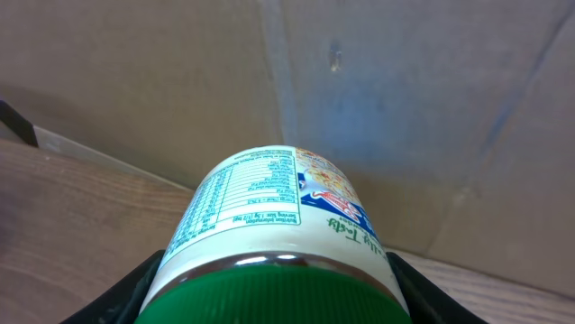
[INFO] the spot at (506, 33) camera depth: 13.6 cm.
[INFO] the spot at (474, 264) depth value: 30.2 cm.
[INFO] the spot at (434, 271) camera depth: 31.0 cm.
[INFO] range to the spot at (174, 95): 26.9 cm.
[INFO] the spot at (493, 280) depth from viewpoint: 29.6 cm.
[INFO] the spot at (106, 179) or the spot at (155, 259) in front: The spot at (155, 259).
